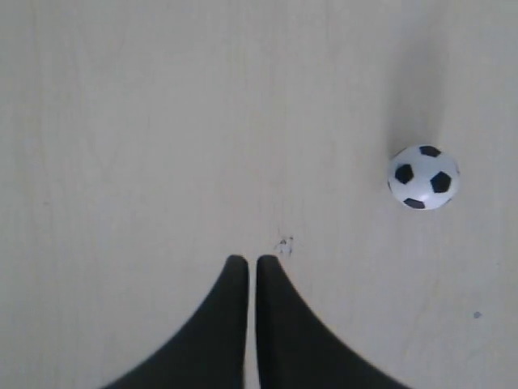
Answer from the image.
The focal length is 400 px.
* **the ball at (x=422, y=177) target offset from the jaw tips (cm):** 8.3 to the right; 0.3 up; 8.4 forward
